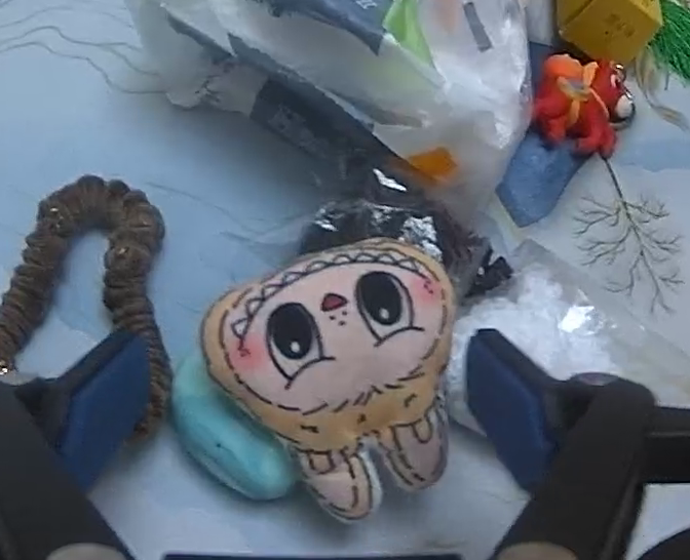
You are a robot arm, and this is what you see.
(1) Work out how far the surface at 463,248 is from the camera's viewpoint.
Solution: 18.9 centimetres
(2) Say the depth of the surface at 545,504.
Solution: 7.5 centimetres
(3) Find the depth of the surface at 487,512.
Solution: 18.4 centimetres
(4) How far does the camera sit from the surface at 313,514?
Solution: 17.6 centimetres
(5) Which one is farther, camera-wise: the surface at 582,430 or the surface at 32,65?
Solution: the surface at 32,65
